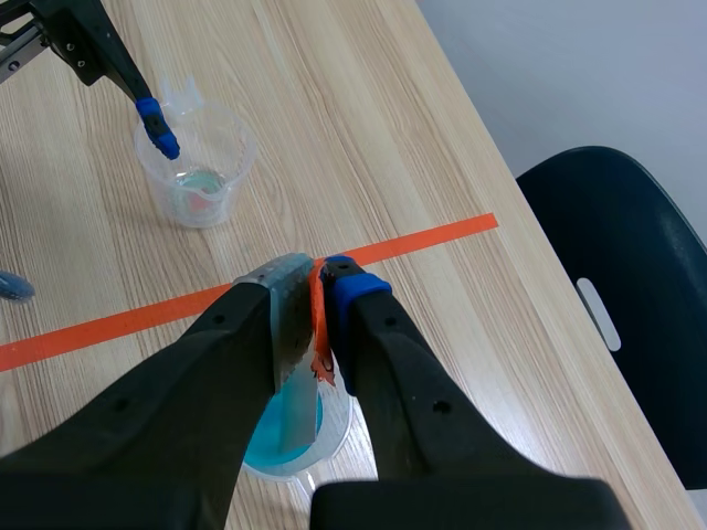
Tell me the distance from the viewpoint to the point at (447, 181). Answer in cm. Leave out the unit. 53.5
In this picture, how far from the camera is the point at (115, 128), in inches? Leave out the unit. 17.0
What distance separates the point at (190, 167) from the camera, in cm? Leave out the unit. 43.9
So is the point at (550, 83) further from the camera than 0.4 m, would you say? Yes
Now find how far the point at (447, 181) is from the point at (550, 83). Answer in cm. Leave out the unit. 58.0
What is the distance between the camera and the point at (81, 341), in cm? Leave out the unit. 34.8
